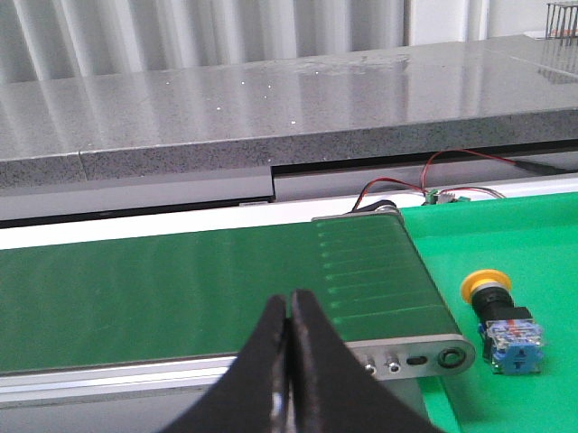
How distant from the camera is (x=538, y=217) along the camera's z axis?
46.4 centimetres

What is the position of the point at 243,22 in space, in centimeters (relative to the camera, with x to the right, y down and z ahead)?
(-9.2, -39.6, 96.3)

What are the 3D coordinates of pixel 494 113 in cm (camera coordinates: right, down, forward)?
(24.8, -11.0, 53.3)

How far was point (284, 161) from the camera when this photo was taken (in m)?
0.54

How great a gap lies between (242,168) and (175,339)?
0.987 feet

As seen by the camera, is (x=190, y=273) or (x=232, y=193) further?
(x=232, y=193)

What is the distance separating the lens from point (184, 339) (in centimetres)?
27.4

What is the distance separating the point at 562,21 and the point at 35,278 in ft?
3.56

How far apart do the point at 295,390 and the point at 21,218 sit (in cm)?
60.3

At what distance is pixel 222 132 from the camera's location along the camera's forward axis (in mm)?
562

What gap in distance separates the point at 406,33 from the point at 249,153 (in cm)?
64.7

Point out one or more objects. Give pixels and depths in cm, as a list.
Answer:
- bright green mat [532,244]: 44.4 cm
- green belt [181,289]: 32.0 cm
- button [502,320]: 31.6 cm

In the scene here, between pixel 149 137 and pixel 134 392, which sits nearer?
pixel 134 392

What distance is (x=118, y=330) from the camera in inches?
11.27

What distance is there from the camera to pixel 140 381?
0.26 m

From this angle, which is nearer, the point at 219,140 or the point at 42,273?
the point at 42,273

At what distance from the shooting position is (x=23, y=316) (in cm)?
30.8

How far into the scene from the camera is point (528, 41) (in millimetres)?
953
